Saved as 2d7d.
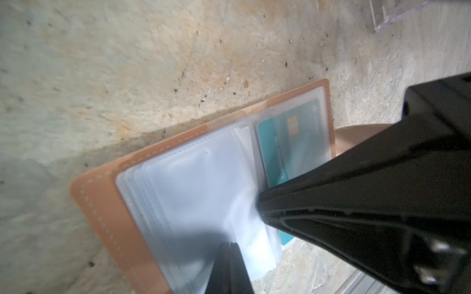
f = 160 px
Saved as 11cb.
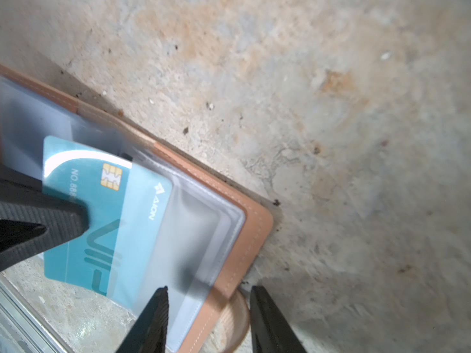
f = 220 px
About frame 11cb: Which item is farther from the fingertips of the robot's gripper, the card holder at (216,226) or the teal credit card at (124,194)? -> the teal credit card
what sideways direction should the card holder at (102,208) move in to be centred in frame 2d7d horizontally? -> right
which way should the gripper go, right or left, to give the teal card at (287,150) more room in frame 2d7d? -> left
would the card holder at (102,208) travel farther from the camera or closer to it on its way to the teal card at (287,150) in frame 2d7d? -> farther
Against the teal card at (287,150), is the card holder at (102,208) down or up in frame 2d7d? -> down
